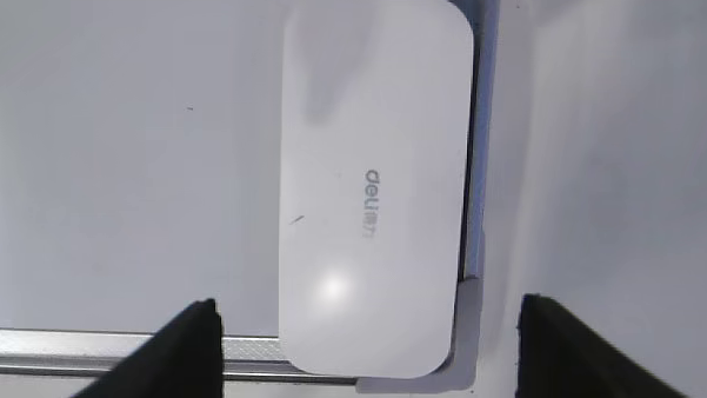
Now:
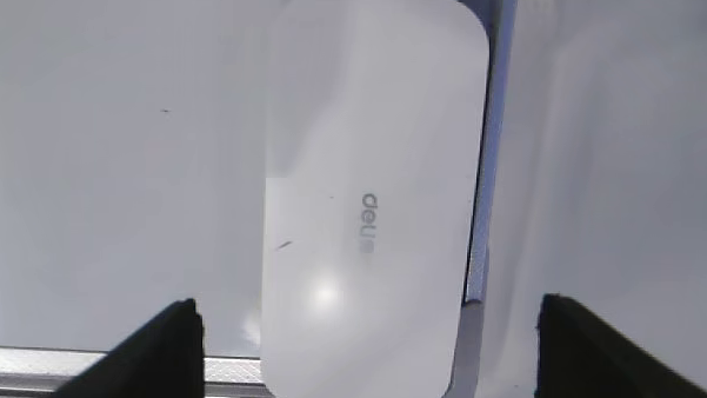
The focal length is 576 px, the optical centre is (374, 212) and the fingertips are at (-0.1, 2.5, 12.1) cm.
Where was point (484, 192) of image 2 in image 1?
[476, 168]
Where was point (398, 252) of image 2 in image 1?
[398, 224]
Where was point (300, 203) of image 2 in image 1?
[310, 181]
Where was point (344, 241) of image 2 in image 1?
[350, 216]
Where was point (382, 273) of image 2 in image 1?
[385, 245]
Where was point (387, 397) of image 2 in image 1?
[392, 362]
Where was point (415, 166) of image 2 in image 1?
[412, 144]
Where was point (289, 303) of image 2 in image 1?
[303, 274]
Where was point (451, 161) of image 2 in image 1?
[443, 138]
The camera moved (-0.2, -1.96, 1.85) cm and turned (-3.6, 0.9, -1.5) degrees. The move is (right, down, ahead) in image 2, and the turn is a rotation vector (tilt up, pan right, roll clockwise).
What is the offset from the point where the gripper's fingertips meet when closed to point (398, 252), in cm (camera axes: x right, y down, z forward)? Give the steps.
In image 1: (398, 224)
Lens distortion: small
With the camera's turn undone = (398, 224) rotated by (3.6, -0.9, 1.5) degrees = (389, 188)
Disparity in y = 188 - 252 = -64 px
Pixels from centre = 188 - 212 = -24 px
Depth = (focal length * move down - pixels from centre * move ahead) / disparity = (576 * (-1.96) - (-24) * 1.85) / (-64) = (-1128.96 - (-44.4)) / (-64) = -1084.56 / (-64) = 16.9 cm
Right of the camera = (x - centre x) * depth / focal length = (398 - 374) * 16.9 / 576 = 0.7 cm
Down from the camera = (y - centre y) * depth / focal length = (252 - 212) * 16.9 / 576 = 1.2 cm
Offset = (right, down, depth) - fingertips = (0.7, 1.2, 16.9) - (-0.1, 2.5, 12.1) = (0.8, -1.3, 4.8) cm
Between the fingers? no
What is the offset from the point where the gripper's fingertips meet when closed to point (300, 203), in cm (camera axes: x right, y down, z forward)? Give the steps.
In image 1: (310, 181)
Lens distortion: small
With the camera's turn undone = (310, 181) rotated by (3.6, -0.9, 1.5) degrees = (302, 143)
Disparity in y = 143 - 203 = -60 px
Pixels from centre = 143 - 212 = -69 px
Depth = (focal length * move down - pixels from centre * move ahead) / disparity = (576 * (-1.96) - (-69) * 1.85) / (-60) = (-1128.96 - (-127.65)) / (-60) = -1001.31 / (-60) = 16.7 cm
Right of the camera = (x - centre x) * depth / focal length = (300 - 374) * 16.7 / 576 = -2.1 cm
Down from the camera = (y - centre y) * depth / focal length = (203 - 212) * 16.7 / 576 = -0.3 cm
Offset = (right, down, depth) - fingertips = (-2.1, -0.3, 16.7) - (-0.1, 2.5, 12.1) = (-2.0, -2.8, 4.6) cm
Between the fingers? no
